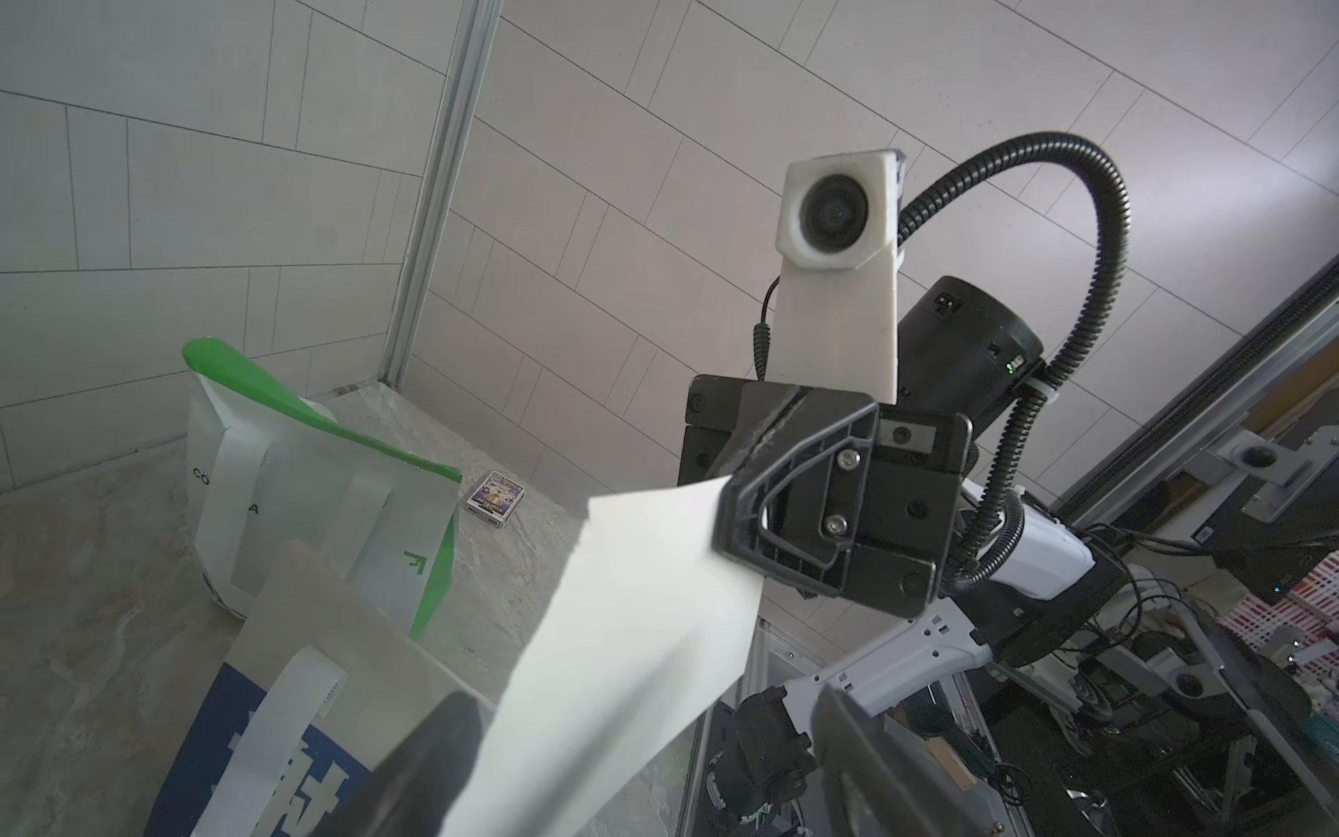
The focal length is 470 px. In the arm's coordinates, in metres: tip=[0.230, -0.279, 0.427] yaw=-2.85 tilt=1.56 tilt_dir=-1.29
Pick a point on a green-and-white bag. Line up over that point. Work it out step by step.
Green-and-white bag: at (290, 462)
Going straight down, the gripper lands at: (626, 736)
Error right in the image ≈ -0.197 m
Error up in the image ≈ 0.232 m
Image right, in the arm's axes = (cos(yaw), sin(yaw)) = (cos(-2.85), sin(-2.85)) = (-0.958, -0.287)
Image up, in the arm's axes = (-sin(yaw), cos(yaw)) = (0.287, -0.958)
Move = error right * image right + error up * image up = -0.197 * (-0.958, -0.287) + 0.232 * (0.287, -0.958) = (0.255, -0.166) m
New position = tip + move = (0.230, -0.279) + (0.255, -0.166) = (0.485, -0.445) m
Length of the move = sqrt(0.255^2 + (-0.166)^2) = 0.304 m
Lined up to begin with (within 0.02 m)? 0.304 >= 0.02, so no
